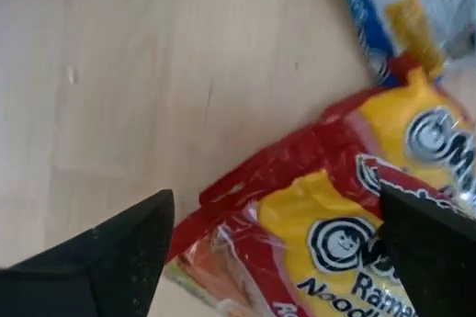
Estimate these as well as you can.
To place the blue-and-yellow packet seen at (420, 26) at the red-and-yellow Maruchan packet seen at (337, 228), the robot would have to move it horizontally to the left in the image.
For the blue-and-yellow packet seen at (420, 26) versus the red-and-yellow Maruchan packet seen at (337, 228) in the camera frame, the vertical direction is up.
